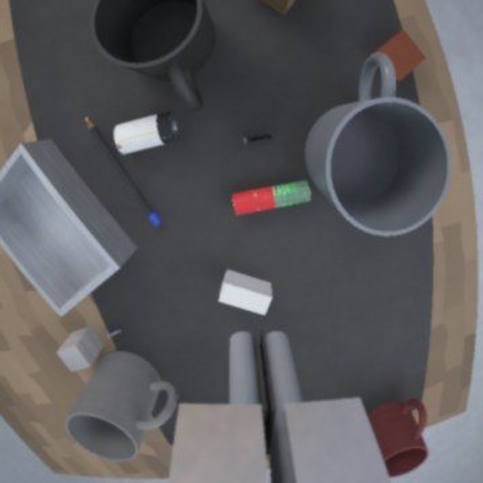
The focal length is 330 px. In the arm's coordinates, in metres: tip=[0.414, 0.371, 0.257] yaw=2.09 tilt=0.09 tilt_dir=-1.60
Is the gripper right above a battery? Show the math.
Battery: at (271, 197)
Where the gripper would land: (256, 208)
Gap right in the picture ≈ 0.013 m
Gap up in the picture ≈ 0.010 m
Picture right, in the arm's axes = (cos(yaw), sin(yaw)) = (cos(2.09), sin(2.09)) = (-0.496, 0.868)
Picture up, in the arm's axes = (-sin(yaw), cos(yaw)) = (-0.868, -0.496)
Move = gap right · picture right + gap up · picture up = 0.013 · (-0.496, 0.868) + 0.010 · (-0.868, -0.496) = (-0.015, 0.006) m
Target = tip + move = (0.414, 0.371) + (-0.015, 0.006) = (0.399, 0.377) m
Length of the move = √((-0.015)² + 0.006²) = 0.016 m
Lined up (within 0.02 m)? 0.016 < 0.02, so yes
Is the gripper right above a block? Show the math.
Block: at (246, 291)
Where the gripper would land: (256, 208)
Gap right in the picture ≈ -0.007 m
Gap up in the picture ≈ -0.072 m
Picture right, in the arm's axes = (cos(yaw), sin(yaw)) = (cos(2.09), sin(2.09)) = (-0.496, 0.868)
Picture up, in the arm's axes = (-sin(yaw), cos(yaw)) = (-0.868, -0.496)
Move = gap right · picture right + gap up · picture up = -0.007 · (-0.496, 0.868) + (-0.072) · (-0.868, -0.496) = (0.066, 0.030) m
Target = tip + move = (0.414, 0.371) + (0.066, 0.030) = (0.480, 0.401) m
Length of the move = √(0.066² + 0.030²) = 0.072 m
Lined up (within 0.02 m)? 0.072 ≥ 0.02, so no
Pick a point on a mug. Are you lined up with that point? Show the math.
Mug: at (380, 157)
Where the gripper would land: (256, 208)
Gap right in the picture ≈ 0.110 m
Gap up in the picture ≈ 0.049 m
Picture right, in the arm's axes = (cos(yaw), sin(yaw)) = (cos(2.09), sin(2.09)) = (-0.496, 0.868)
Picture up, in the arm's axes = (-sin(yaw), cos(yaw)) = (-0.868, -0.496)
Move = gap right · picture right + gap up · picture up = 0.110 · (-0.496, 0.868) + 0.049 · (-0.868, -0.496) = (-0.097, 0.071) m
Target = tip + move = (0.414, 0.371) + (-0.097, 0.071) = (0.317, 0.442) m
Length of the move = √((-0.097)² + 0.071²) = 0.120 m
Lined up (within 0.02 m)? 0.120 ≥ 0.02, so no
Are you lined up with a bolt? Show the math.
Bolt: at (255, 138)
Where the gripper would land: (256, 208)
Gap right in the picture ≈ -0.002 m
Gap up in the picture ≈ 0.059 m
Picture right, in the arm's axes = (cos(yaw), sin(yaw)) = (cos(2.09), sin(2.09)) = (-0.496, 0.868)
Picture up, in the arm's axes = (-sin(yaw), cos(yaw)) = (-0.868, -0.496)
Move = gap right · picture right + gap up · picture up = -0.002 · (-0.496, 0.868) + 0.059 · (-0.868, -0.496) = (-0.050, -0.031) m
Target = tip + move = (0.414, 0.371) + (-0.050, -0.031) = (0.364, 0.340) m
Length of the move = √((-0.050)² + (-0.031)²) = 0.059 m
Lined up (within 0.02 m)? 0.059 ≥ 0.02, so no
